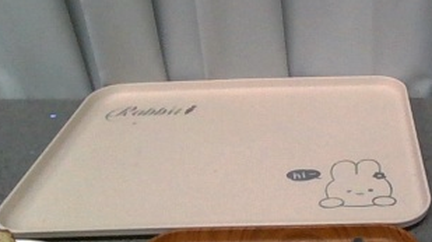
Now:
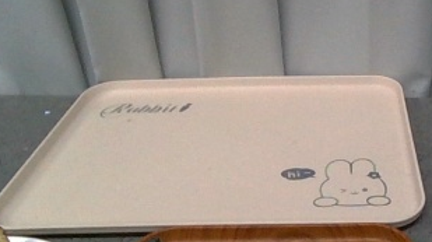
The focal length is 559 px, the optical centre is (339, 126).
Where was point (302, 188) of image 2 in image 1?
[308, 189]
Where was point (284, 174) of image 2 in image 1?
[290, 175]
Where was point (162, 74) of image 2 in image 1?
[167, 77]
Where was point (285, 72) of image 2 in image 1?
[290, 73]
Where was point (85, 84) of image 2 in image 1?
[91, 87]
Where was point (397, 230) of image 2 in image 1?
[403, 230]
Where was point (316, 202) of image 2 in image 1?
[322, 203]
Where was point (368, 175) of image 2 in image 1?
[373, 176]
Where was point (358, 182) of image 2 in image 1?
[364, 183]
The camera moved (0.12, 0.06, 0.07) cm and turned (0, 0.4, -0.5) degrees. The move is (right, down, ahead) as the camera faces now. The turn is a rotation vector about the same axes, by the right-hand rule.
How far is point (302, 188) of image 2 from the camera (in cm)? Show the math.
In image 1: (308, 189)
Lens distortion: small
With the camera's turn undone = (308, 189) rotated by (0, -0.4, 0.5) degrees = (304, 189)
Disparity in x = 304 - 302 = 2 px, too small to triangulate
Estimated depth ≈ 51.2 cm
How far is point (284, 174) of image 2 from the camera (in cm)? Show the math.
In image 1: (290, 175)
Lens distortion: small
With the camera's turn undone = (290, 175) rotated by (0, -0.4, 0.5) degrees = (286, 175)
Disparity in x = 286 - 284 = 2 px, too small to triangulate
Estimated depth ≈ 53.1 cm
